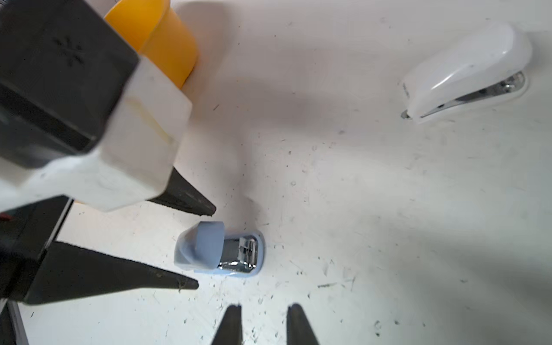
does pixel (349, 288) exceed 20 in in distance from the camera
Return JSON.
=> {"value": false}
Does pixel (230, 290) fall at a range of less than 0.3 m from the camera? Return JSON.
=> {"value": true}
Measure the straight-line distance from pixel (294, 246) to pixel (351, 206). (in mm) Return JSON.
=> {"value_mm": 44}
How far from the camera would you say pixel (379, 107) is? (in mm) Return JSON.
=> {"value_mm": 201}
